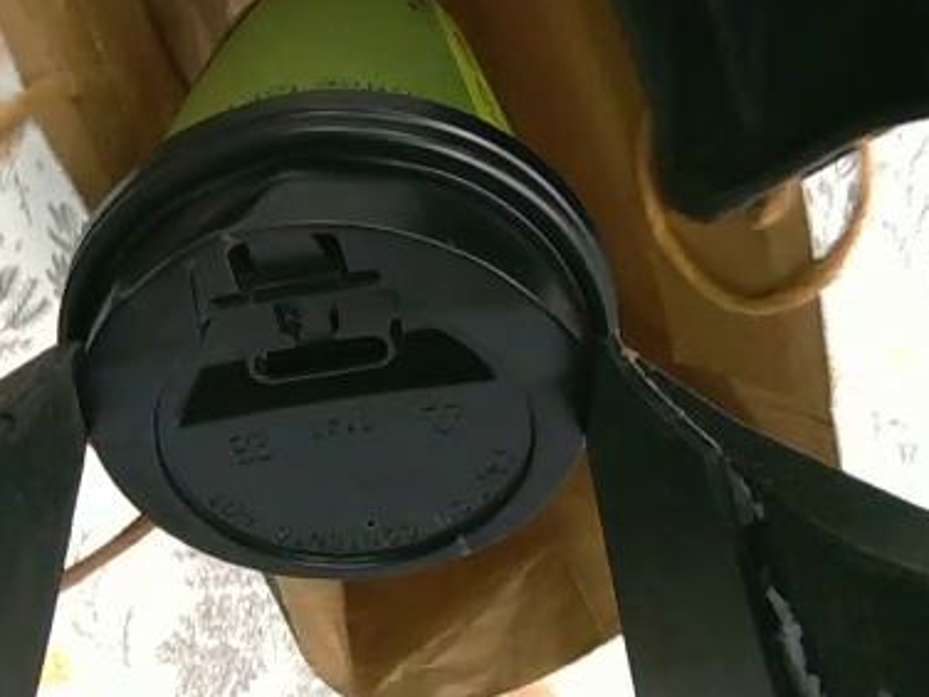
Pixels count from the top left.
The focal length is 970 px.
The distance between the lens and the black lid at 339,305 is 5.2 inches.
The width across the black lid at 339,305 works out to 3.0 inches.
